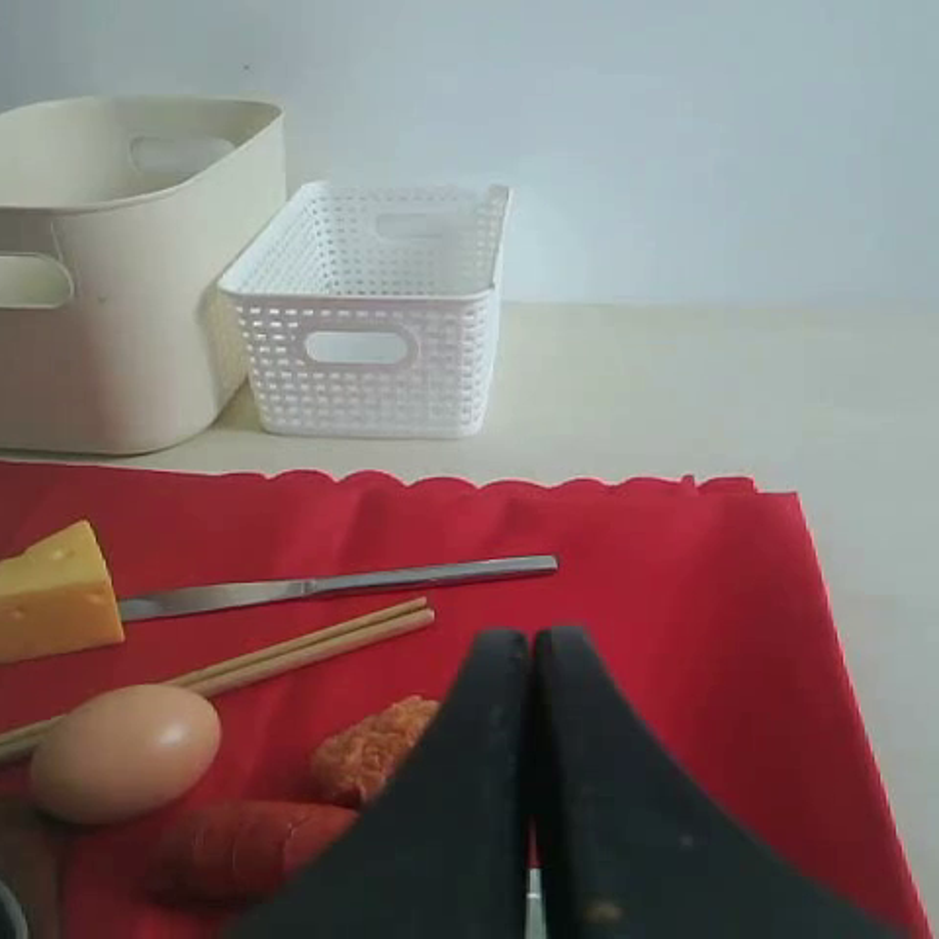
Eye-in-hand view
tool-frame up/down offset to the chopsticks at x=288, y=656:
down 0.145 meters
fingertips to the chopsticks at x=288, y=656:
0.288 meters
